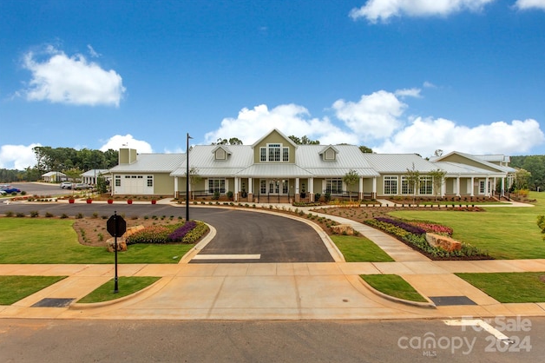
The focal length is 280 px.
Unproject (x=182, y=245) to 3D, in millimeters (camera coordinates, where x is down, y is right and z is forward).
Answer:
(3415, -4802, 15208)

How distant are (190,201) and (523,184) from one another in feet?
182

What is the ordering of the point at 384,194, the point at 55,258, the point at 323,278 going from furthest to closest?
the point at 384,194
the point at 55,258
the point at 323,278

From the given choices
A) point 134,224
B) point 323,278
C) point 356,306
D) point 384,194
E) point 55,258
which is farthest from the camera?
point 384,194

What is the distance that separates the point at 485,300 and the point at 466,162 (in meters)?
42.5

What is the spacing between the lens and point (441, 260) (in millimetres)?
12625

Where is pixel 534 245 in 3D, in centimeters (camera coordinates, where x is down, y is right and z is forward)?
(331, 1355, 1469)

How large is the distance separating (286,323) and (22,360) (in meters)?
5.79

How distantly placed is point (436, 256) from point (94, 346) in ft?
43.2

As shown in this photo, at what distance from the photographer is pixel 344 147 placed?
4416 cm

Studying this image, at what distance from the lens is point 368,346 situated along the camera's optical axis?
6391mm

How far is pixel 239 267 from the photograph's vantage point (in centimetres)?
1177

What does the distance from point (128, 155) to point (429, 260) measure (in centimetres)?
4149

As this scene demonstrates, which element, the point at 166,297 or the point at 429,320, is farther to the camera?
the point at 166,297

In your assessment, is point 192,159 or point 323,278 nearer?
point 323,278

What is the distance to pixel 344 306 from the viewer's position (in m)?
8.27

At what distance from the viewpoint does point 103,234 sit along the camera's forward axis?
1795cm

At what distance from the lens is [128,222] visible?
21811mm

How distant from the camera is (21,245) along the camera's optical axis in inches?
612

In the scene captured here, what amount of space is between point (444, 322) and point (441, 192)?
1408 inches

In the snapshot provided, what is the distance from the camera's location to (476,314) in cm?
776

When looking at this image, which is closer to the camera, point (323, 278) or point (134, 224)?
point (323, 278)

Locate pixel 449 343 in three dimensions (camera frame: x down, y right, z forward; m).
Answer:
(3.72, 4.08, 6.53)
